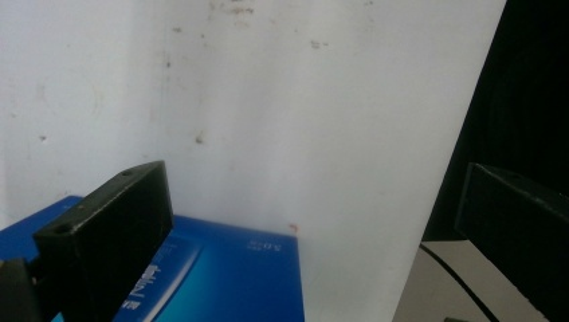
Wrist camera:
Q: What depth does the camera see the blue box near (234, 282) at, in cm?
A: 23.4 cm
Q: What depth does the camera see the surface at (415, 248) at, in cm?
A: 32.8 cm
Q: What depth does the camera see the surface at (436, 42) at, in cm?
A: 26.8 cm
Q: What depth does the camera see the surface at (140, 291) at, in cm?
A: 20.7 cm
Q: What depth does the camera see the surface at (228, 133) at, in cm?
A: 28.8 cm
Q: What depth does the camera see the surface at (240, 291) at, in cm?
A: 22.7 cm
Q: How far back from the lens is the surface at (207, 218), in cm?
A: 31.4 cm
